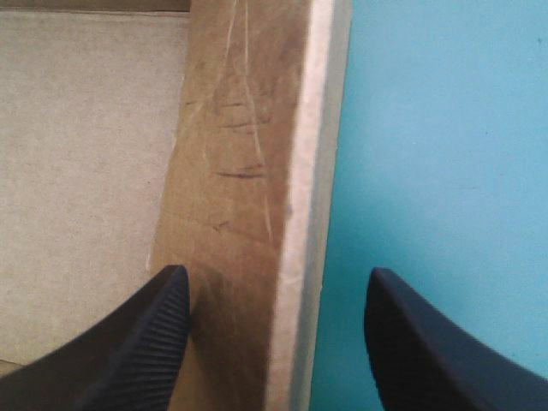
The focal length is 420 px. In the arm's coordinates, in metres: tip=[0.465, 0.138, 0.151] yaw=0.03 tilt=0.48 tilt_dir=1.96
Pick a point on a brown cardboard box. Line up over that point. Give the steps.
Brown cardboard box: pixel (90, 94)
Spot straight below the gripper: (277, 296)
Error right in the picture: about -0.106 m
Error up in the picture: about 0.082 m
Picture right, in the arm's axes = (cos(yaw), sin(yaw)) = (cos(0.03), sin(0.03)) = (1.000, 0.030)
Picture up, in the arm's axes = (-sin(yaw), cos(yaw)) = (-0.030, 1.000)
Move = error right * picture right + error up * picture up = -0.106 * (1.000, 0.030) + 0.082 * (-0.030, 1.000) = (-0.108, 0.079) m
Goal = tip + move = (0.465, 0.138) + (-0.108, 0.079) = (0.357, 0.217) m
Distance to move = sqrt((-0.108)^2 + 0.079^2) = 0.134 m
Already lined up (within 0.02 m)? 0.134 >= 0.02, so no
